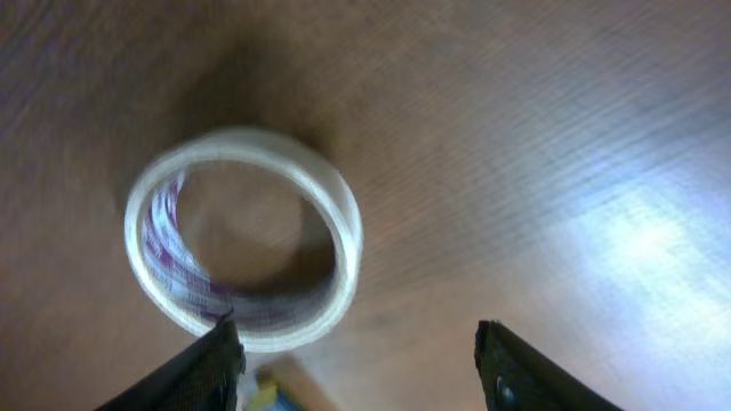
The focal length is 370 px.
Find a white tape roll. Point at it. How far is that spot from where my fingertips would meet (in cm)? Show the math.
Where the fingertips would meet: at (361, 340), depth ≈ 9.5 cm
White tape roll: at (282, 321), depth ≈ 17.4 cm
Ahead = object depth − fingertip depth = 17.4 − 9.5 = 7.9 cm
Right of the fingertips ≈ -3.7 cm
Down from the fingertips ≈ 2.0 cm
Total distance = √(ahead² + right² + down²) = √(7.9² + (-3.7)² + 2.0²) = 8.9 cm
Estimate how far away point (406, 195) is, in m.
0.151
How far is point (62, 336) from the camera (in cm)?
19.8
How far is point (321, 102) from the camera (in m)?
0.138
